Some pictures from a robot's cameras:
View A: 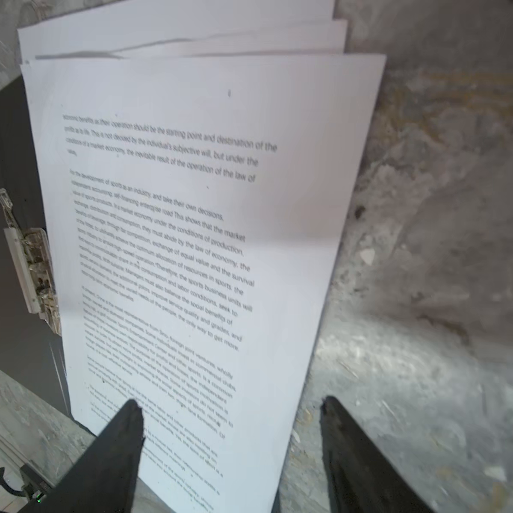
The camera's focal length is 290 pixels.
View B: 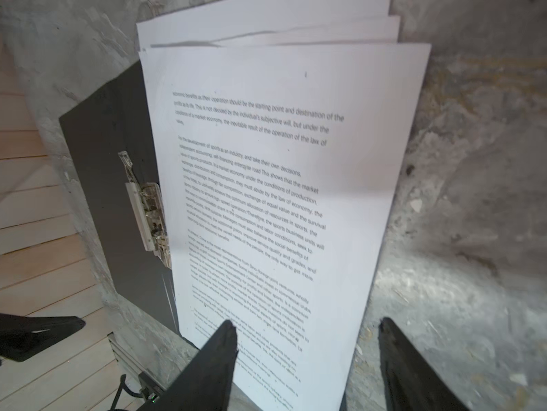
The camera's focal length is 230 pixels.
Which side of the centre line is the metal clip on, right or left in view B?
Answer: left
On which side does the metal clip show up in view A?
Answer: left
